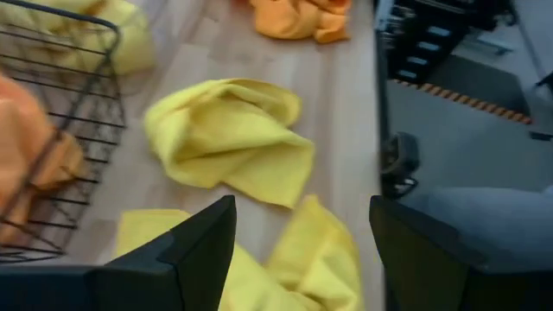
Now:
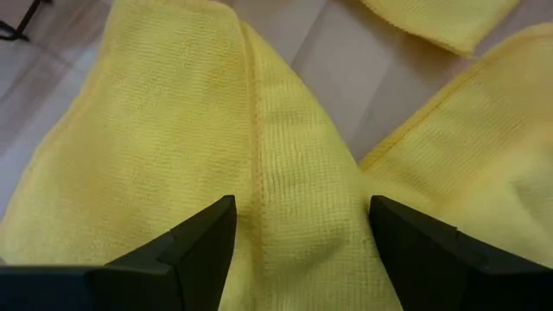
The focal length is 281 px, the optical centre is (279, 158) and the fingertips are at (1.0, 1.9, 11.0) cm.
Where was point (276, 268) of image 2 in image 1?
out of view
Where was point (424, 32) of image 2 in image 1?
[274, 201]
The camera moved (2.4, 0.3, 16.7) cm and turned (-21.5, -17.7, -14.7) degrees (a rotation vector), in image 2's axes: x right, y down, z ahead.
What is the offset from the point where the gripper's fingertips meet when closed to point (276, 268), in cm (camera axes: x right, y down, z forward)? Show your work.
In image 1: out of view, so can't triangulate
Estimated depth ≈ 10.1 cm
Right of the camera = (x − centre x) × depth ÷ focal length = (276 − 279) × 10.1 ÷ 281 = -0.1 cm
Down from the camera = (y − centre y) × depth ÷ focal length = (268 − 158) × 10.1 ÷ 281 = 4.0 cm
Offset = (right, down, depth) − fingertips = (-0.1, 4.0, 10.1) − (1.0, 1.9, 11.0) = (-1.1, 2.1, -0.9) cm
If I closed now, would that point be between the fingertips? maybe
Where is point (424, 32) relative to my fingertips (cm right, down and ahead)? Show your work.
In image 1: (274, 201)
Lens distortion: small
Corrected for the turn = (274, 201) rotated by (21.5, 17.7, 14.7) degrees = (366, 103)
Disparity in y = 103 − 32 = 71 px
Pixels from centre = 103 − 158 = -55 px
Depth = (focal length × move down − pixels from centre × move ahead) ÷ disparity = (281 × 0.3 − (-55) × 16.7) ÷ 71 = (84.3 − (-918.5)) ÷ 71 = 1002.8 ÷ 71 = 14.1 cm
Right of the camera = (x − centre x) × depth ÷ focal length = (424 − 279) × 14.1 ÷ 281 = 7.3 cm
Down from the camera = (y − centre y) × depth ÷ focal length = (32 − 158) × 14.1 ÷ 281 = -6.3 cm
Offset = (right, down, depth) − fingertips = (7.3, -6.3, 14.1) − (1.0, 1.9, 11.0) = (6.3, -8.2, 3.1) cm
If I closed now, would that point be between the fingertips? no
